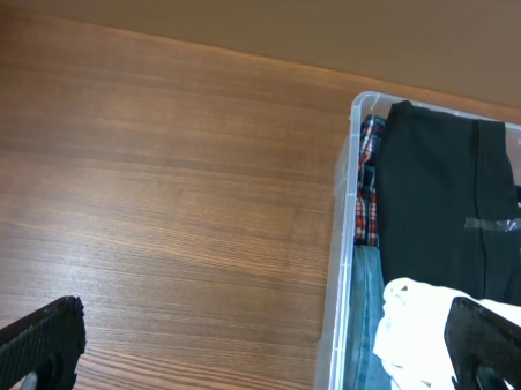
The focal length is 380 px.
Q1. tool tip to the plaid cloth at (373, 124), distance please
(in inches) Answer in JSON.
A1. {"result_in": 16.7}

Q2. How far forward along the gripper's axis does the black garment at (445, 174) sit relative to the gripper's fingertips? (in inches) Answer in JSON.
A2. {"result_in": 13.3}

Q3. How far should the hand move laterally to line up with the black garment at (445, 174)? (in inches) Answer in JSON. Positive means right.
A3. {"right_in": 8.4}

